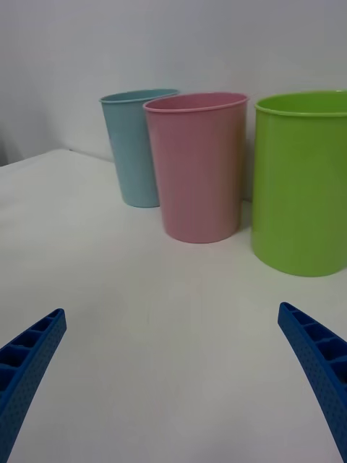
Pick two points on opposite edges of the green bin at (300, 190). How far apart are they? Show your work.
Physical size ≈ 26.1 cm
Edge pixels: (299, 92), (299, 275)
Size in the image = 275 − 92 = 183 px
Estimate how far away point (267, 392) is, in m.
0.272
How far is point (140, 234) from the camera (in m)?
0.536
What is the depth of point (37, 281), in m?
0.447
